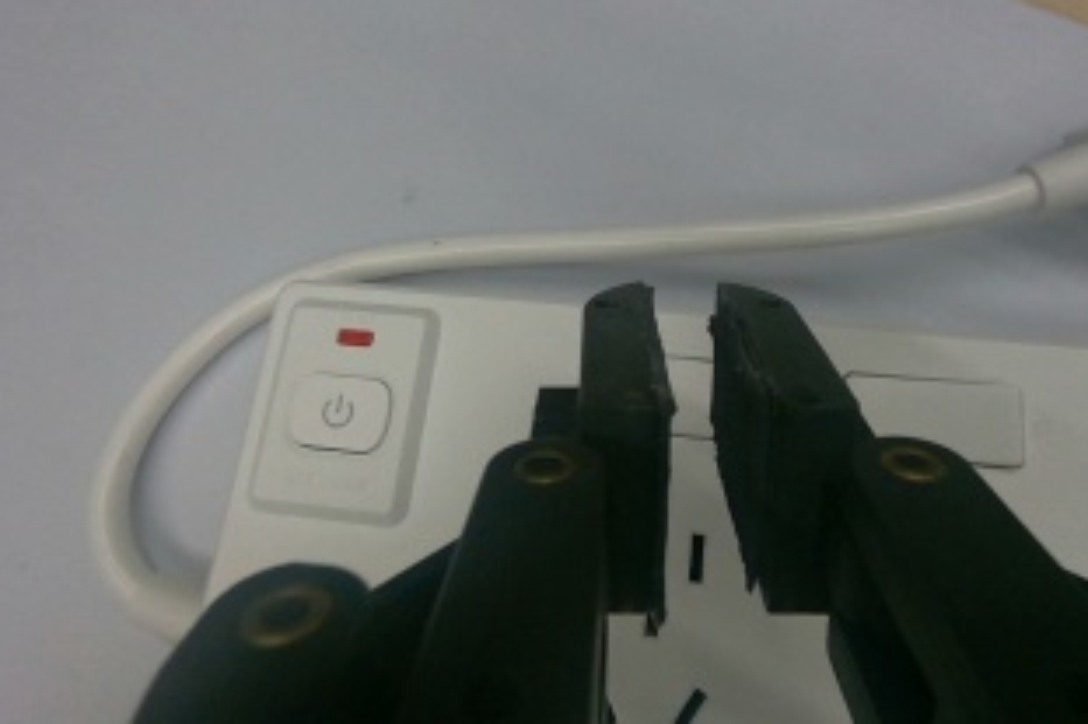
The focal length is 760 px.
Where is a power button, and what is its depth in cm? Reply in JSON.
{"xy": [341, 403], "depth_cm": 13.5}
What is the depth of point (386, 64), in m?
0.189
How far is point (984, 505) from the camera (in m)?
0.067
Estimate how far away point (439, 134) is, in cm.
18.1
